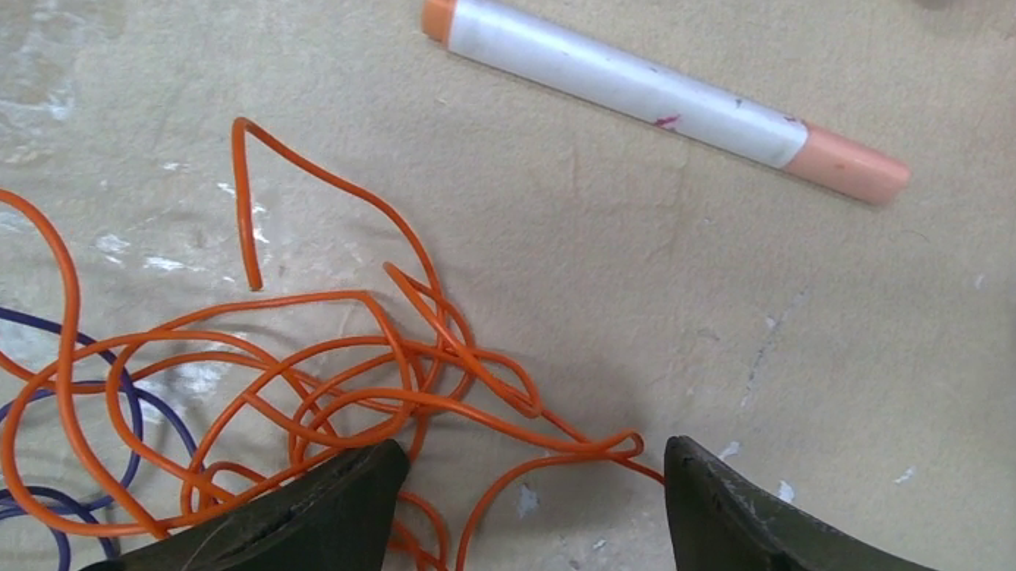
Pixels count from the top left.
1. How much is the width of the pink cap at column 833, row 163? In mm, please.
12 millimetres
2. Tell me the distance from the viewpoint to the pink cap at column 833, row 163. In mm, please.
154 millimetres
